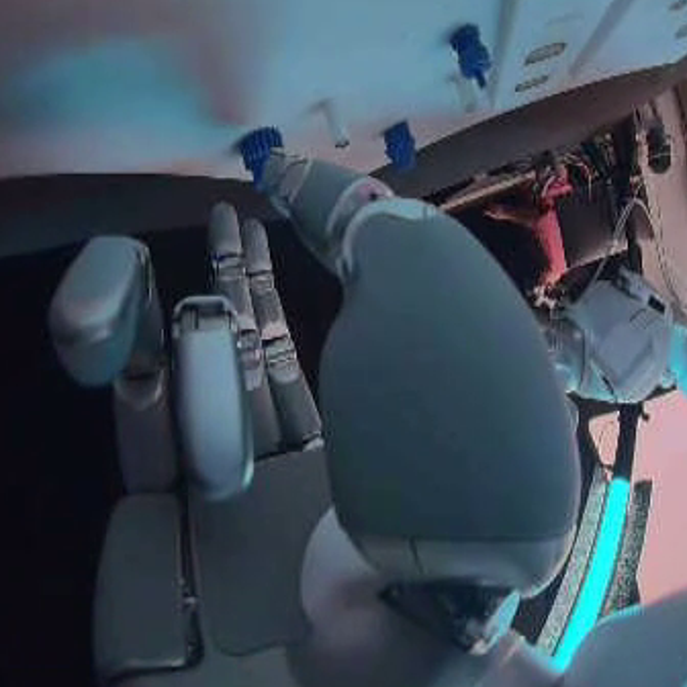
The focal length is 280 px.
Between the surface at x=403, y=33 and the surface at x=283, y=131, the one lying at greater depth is the surface at x=283, y=131.
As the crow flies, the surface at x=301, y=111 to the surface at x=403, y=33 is 5.7cm.
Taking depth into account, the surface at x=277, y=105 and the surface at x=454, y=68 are 9.4cm apart.
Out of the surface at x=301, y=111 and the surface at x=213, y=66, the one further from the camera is the surface at x=301, y=111.
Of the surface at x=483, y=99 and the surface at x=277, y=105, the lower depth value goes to the surface at x=277, y=105.
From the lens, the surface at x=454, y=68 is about 10.6cm away.
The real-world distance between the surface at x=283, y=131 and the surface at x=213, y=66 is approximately 6.3cm.
